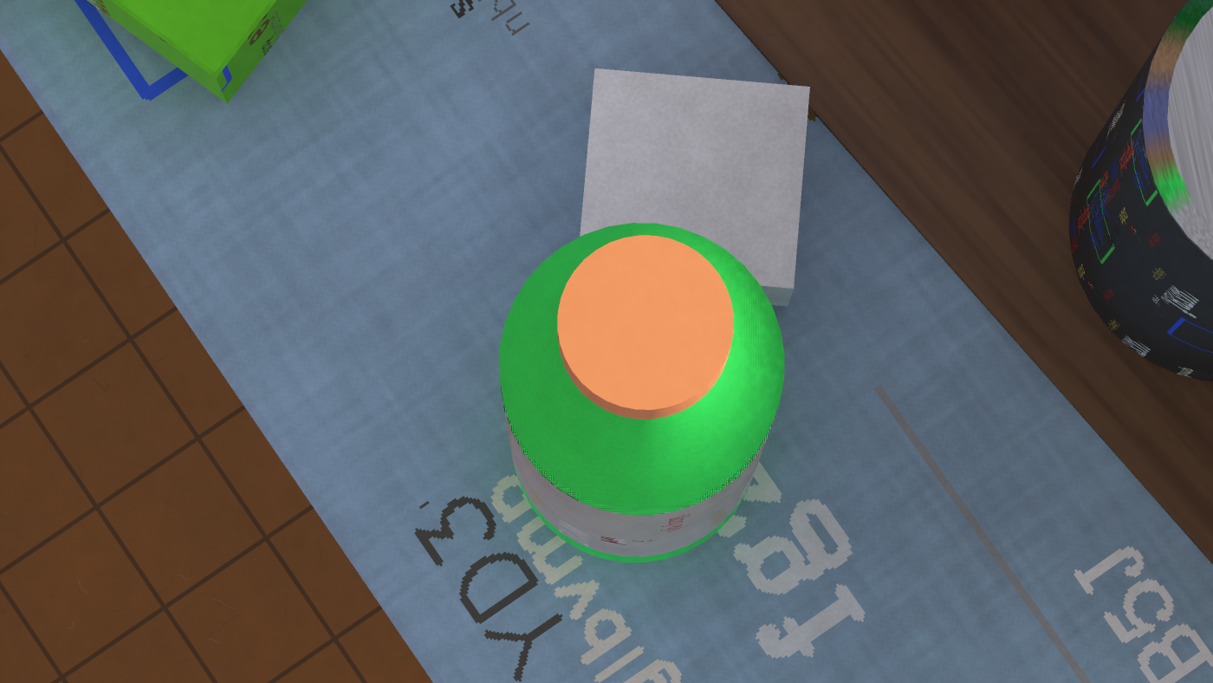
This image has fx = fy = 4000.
what's the real distance the bottle at (639, 389) to the block at (702, 164)
(A) 7.4 centimetres
(B) 73.2 centimetres
(C) 34.0 centimetres
(D) 15.8 centimetres
D
Estimate depth: the block at (702, 164).
(A) 57.7 centimetres
(B) 40.2 centimetres
(C) 82.8 centimetres
(D) 28.0 centimetres
C
Please report the distance between the lens and the bottle at (639, 389).
(A) 67.7 centimetres
(B) 143.7 centimetres
(C) 304.9 centimetres
A
Work out how far the point at (685, 343) is from the point at (165, 584).
(A) 45.7 centimetres
(B) 213.0 centimetres
(C) 98.7 centimetres
(D) 21.2 centimetres
C
Does the point at (1154, 26) or the point at (685, 343) sit farther from the camera?
(A) the point at (1154, 26)
(B) the point at (685, 343)
A
